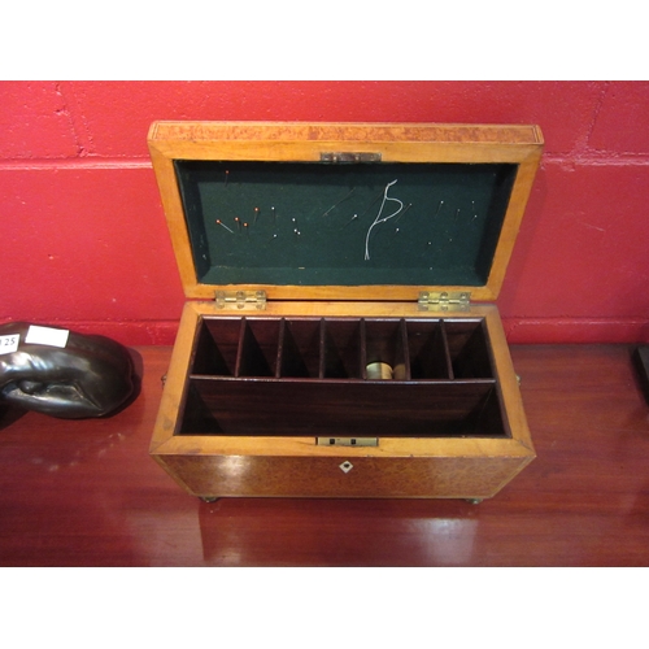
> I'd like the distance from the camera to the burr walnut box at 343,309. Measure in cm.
It's about 69.2 centimetres away.
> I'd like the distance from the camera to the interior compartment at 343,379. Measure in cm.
It's about 65.4 centimetres away.
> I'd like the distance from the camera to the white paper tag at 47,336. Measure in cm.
It's about 70.4 centimetres away.
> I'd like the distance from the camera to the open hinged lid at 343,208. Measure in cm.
It's about 65.2 centimetres away.
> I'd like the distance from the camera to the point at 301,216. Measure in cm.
It's about 65.7 centimetres away.
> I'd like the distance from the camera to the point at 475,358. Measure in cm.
It's about 69.8 centimetres away.
